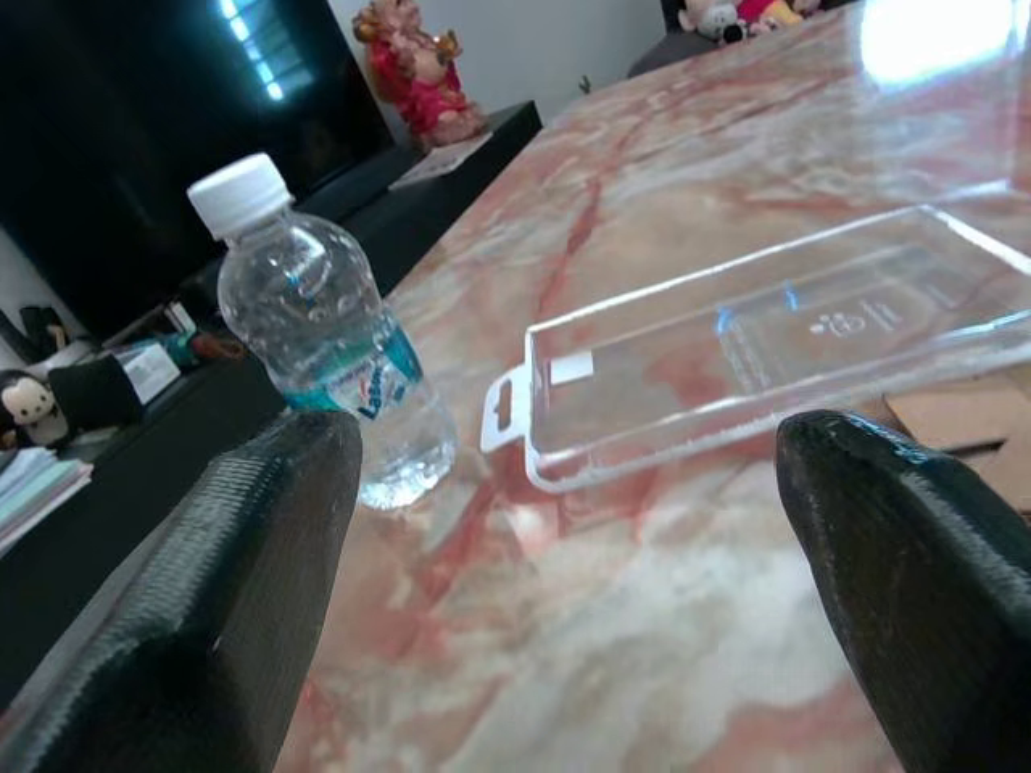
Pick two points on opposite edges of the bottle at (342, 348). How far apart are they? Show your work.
Real span ≈ 13.1 cm
Endpoints: (210, 176), (441, 477)
Apparent span = √((441 - 210)² + (477 - 176)²) = 379 px
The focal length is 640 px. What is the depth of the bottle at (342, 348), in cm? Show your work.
Depth = focal length × real span / apparent span = 640 × 13.1 / 379 = 22.1 cm
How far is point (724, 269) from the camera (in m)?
0.286
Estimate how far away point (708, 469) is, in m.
0.201
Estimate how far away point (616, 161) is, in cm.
50.3
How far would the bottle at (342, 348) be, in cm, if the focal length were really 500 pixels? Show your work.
Depth = focal length × real span / apparent span = 500 × 13.1 / 379 = 17.3 cm
